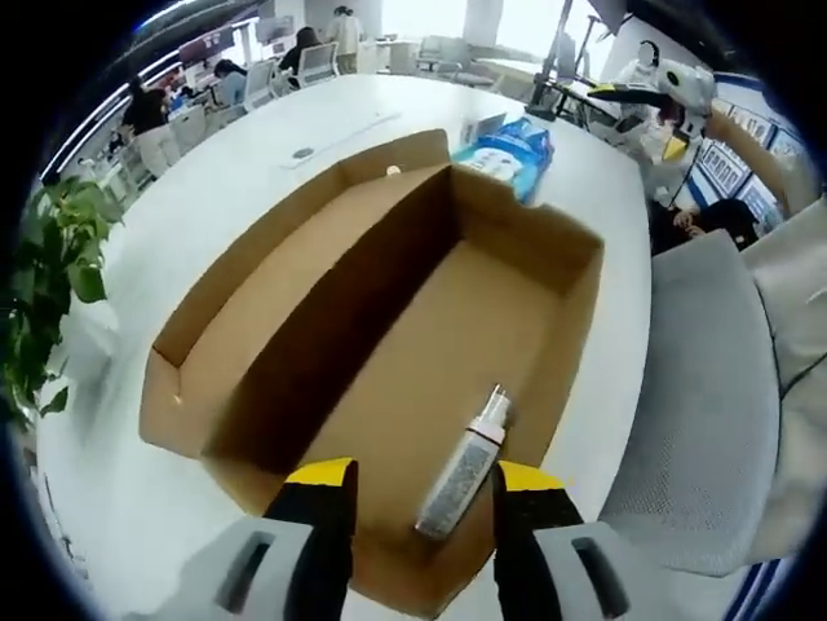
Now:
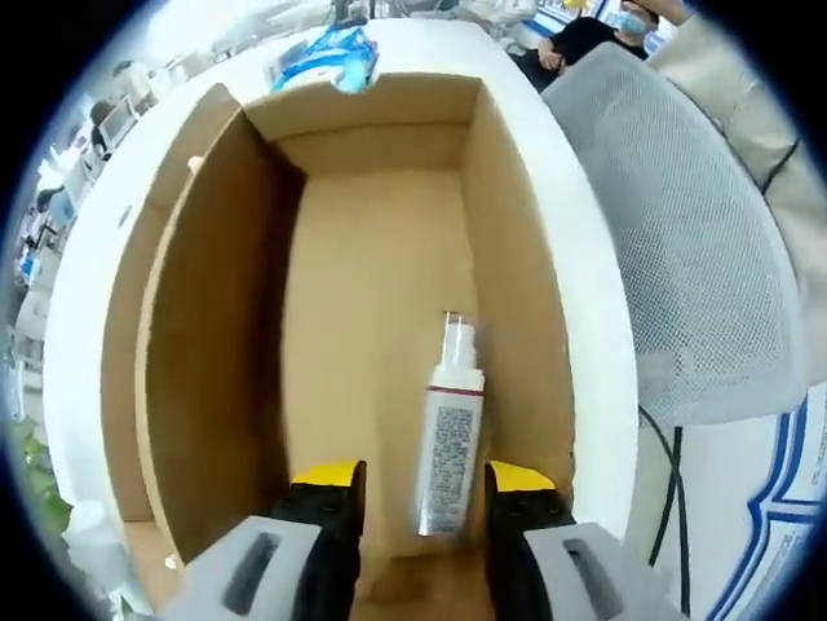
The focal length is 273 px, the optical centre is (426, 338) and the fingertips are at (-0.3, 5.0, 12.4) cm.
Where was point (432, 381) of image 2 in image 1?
[471, 424]
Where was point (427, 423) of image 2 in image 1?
[457, 451]
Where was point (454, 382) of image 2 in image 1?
[485, 430]
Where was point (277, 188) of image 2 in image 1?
[439, 231]
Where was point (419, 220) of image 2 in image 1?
[517, 317]
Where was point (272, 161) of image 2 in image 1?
[446, 210]
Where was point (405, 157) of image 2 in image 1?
[531, 267]
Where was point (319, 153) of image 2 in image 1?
[479, 227]
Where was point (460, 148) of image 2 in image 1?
[569, 284]
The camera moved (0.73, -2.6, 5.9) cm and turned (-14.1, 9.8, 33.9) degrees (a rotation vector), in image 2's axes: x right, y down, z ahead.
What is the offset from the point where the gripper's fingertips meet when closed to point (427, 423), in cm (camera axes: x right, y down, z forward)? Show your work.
Same point in image 1: (457, 451)
Lens distortion: small
Corrected for the turn = (457, 451) rotated by (14.1, -9.8, -33.9) degrees = (447, 360)
Shift in y = 360 − 423 = -63 px
Pixels from centre = 360 − 338 = 22 px
Depth = (focal length × move down − pixels from centre × move ahead) ÷ shift = (273 × (-2.6) − 22 × 5.9) ÷ (-63) = (-709.8 − 129.8) ÷ (-63) = -839.6 ÷ (-63) = 13.3 cm
Right of the camera ≈ 0.0 cm
Down from the camera ≈ 4.3 cm
Offset = (right, down, depth) − fingertips = (0.0, 4.3, 13.3) − (-0.3, 5.0, 12.4) = (0.3, -0.7, 0.9) cm
Between the fingers? maybe
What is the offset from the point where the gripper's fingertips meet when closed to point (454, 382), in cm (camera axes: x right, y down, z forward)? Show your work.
Same point in image 1: (485, 430)
Lens distortion: small
Corrected for the turn = (485, 430) rotated by (14.1, -9.8, -33.9) degrees = (458, 330)
Shift in y = 330 − 382 = -52 px
Pixels from centre = 330 − 338 = -8 px
Depth = (focal length × move down − pixels from centre × move ahead) ÷ shift = (273 × (-2.6) − (-8) × 5.9) ÷ (-52) = (-709.8 − (-47.2)) ÷ (-52) = -662.6 ÷ (-52) = 12.7 cm
Right of the camera = (x − centre x) × depth ÷ focal length = (454 − 426) × 12.7 ÷ 273 = 1.3 cm
Down from the camera = (y − centre y) × depth ÷ focal length = (382 − 338) × 12.7 ÷ 273 = 2.0 cm
Offset = (right, down, depth) − fingertips = (1.3, 2.0, 12.7) − (-0.3, 5.0, 12.4) = (1.6, -3.0, 0.3) cm
Between the fingers? no
